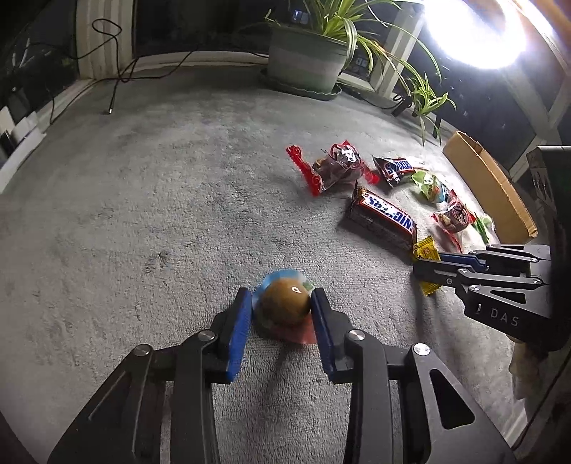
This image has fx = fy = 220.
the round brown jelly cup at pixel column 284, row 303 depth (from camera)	11.1cm
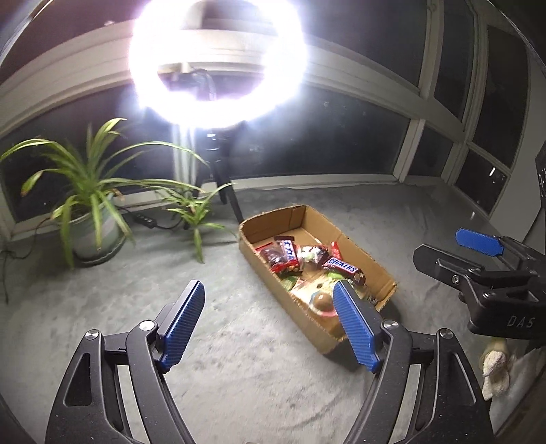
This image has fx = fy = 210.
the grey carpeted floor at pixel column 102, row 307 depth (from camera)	25.2cm
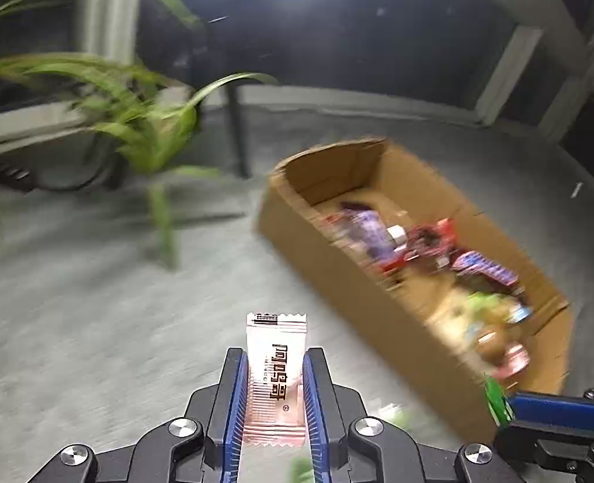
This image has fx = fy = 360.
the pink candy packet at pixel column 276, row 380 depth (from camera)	12.0cm
